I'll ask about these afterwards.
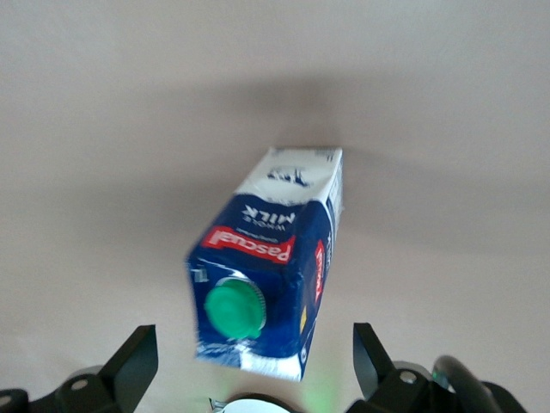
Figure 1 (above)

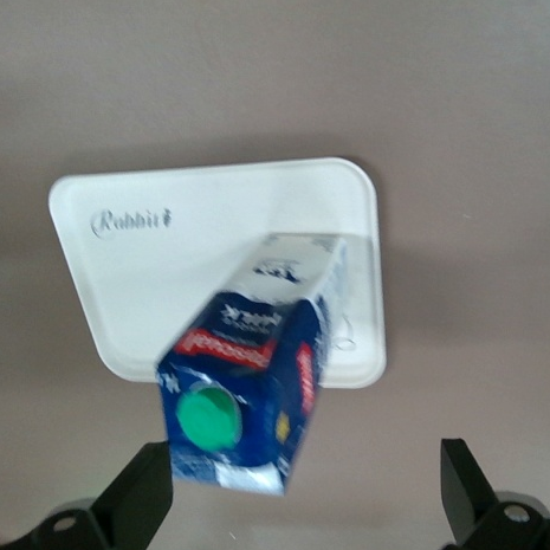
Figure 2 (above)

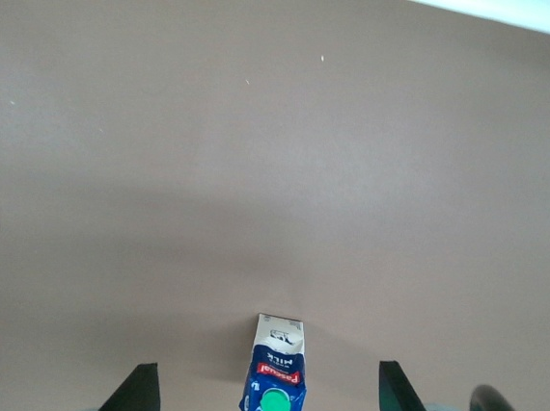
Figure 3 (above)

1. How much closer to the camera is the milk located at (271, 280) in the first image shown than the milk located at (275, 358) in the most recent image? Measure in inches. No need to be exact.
13
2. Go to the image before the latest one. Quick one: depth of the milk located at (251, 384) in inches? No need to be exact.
9
